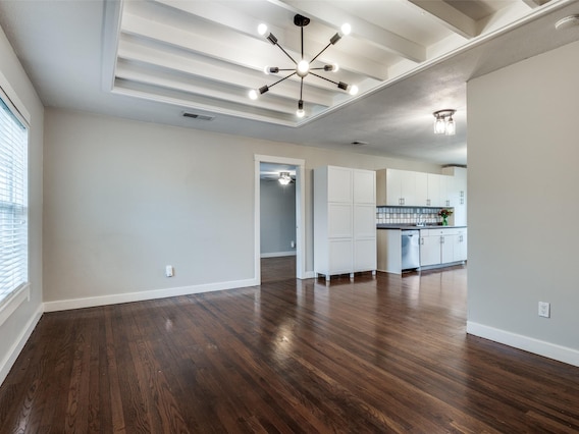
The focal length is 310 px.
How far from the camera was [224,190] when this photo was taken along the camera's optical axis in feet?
15.8

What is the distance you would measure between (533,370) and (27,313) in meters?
4.23

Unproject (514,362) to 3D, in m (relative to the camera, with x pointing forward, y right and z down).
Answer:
(2.40, 1.70, 1.10)

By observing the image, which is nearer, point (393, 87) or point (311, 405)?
point (311, 405)

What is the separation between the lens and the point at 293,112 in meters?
4.09

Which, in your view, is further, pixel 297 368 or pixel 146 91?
pixel 146 91

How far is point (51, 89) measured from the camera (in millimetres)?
3149

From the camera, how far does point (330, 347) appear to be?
2642mm

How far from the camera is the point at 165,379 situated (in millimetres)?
2149

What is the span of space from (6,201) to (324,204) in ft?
13.6

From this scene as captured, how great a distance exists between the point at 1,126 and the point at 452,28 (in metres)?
3.26

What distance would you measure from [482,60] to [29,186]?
4.22 m

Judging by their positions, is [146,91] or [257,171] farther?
[257,171]

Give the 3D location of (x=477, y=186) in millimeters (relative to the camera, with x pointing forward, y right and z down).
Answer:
(2942, 1745, -280)

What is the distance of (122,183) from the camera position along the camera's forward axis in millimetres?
4057

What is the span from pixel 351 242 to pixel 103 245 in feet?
12.7

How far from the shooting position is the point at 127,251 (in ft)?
13.4

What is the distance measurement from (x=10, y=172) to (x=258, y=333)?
2.43 meters

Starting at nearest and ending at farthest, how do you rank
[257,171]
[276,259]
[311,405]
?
[311,405]
[257,171]
[276,259]

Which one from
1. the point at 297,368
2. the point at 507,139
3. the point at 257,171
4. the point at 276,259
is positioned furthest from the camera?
the point at 276,259

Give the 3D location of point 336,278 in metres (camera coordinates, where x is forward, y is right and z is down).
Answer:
(5.59, 0.84, 1.09)

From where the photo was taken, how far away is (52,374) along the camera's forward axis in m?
2.22

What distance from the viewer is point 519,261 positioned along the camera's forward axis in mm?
2677
